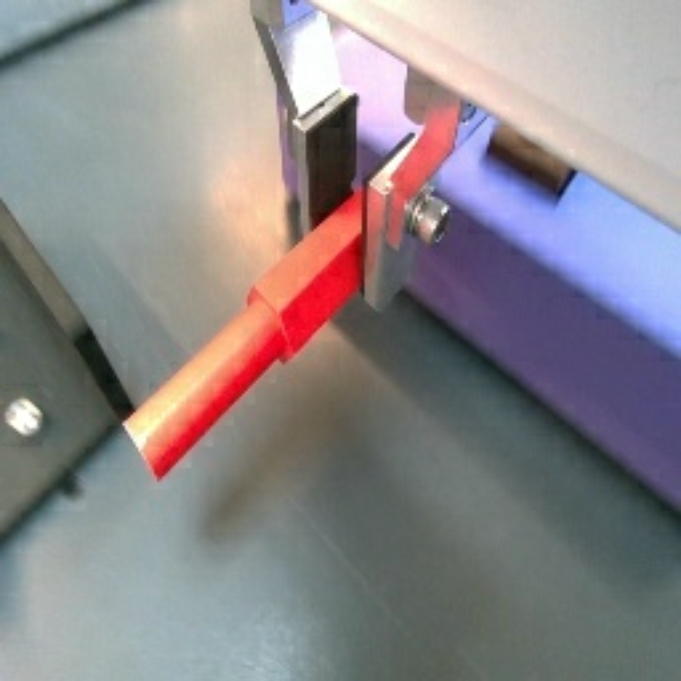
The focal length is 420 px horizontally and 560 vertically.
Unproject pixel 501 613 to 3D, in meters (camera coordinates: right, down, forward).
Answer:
(0.058, 0.071, 0.143)

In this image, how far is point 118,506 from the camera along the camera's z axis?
158 millimetres

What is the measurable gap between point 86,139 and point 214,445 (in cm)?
19.6

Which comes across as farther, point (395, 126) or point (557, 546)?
point (395, 126)

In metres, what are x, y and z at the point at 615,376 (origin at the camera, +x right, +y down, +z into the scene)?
(0.101, 0.010, 0.147)

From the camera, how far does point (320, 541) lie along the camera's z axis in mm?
153

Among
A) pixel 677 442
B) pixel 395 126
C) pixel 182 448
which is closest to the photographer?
pixel 182 448

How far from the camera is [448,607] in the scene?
0.144 meters

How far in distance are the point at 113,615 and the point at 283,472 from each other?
0.068 metres

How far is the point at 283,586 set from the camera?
146 millimetres

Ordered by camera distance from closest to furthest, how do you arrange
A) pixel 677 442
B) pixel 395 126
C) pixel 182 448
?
pixel 182 448 → pixel 677 442 → pixel 395 126

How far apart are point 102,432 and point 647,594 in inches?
8.22

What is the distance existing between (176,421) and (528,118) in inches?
4.07

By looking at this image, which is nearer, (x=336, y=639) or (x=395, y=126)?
(x=336, y=639)

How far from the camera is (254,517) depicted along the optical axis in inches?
6.19

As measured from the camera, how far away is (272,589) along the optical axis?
5.73 inches

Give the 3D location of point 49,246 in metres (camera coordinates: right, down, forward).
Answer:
(-0.153, -0.038, 0.222)

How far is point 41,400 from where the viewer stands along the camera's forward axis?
0.171 m

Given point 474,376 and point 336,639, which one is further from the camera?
point 474,376

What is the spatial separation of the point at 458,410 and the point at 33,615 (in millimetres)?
168

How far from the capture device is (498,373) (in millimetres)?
188

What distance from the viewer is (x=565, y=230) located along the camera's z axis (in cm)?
15.2

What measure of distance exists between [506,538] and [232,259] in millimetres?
160
